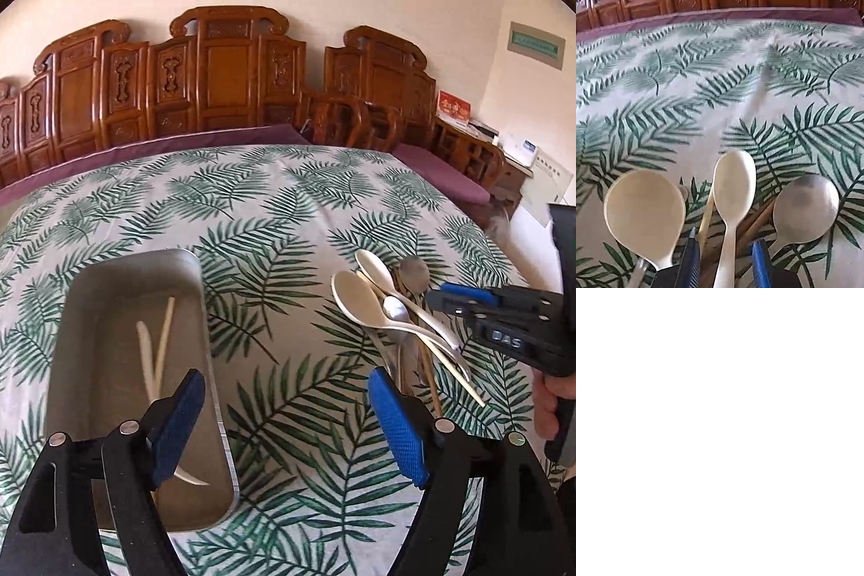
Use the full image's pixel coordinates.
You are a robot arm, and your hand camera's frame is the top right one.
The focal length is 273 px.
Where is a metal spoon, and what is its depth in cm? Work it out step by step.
Pixel: (805, 210)
Endpoints: (773, 222), (838, 195)
Apparent span = sqrt((838 - 773)**2 + (222 - 195)**2) = 70 px
True span ~ 4.8 cm
Depth = focal length * true span / apparent span = 273 * 4.8 / 70 = 18.7 cm
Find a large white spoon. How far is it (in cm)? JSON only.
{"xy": [644, 210], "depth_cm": 17.3}
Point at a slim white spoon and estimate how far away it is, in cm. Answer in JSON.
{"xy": [734, 179], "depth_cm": 19.6}
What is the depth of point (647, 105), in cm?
30.6
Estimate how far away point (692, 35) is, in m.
0.464
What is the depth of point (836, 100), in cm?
26.7
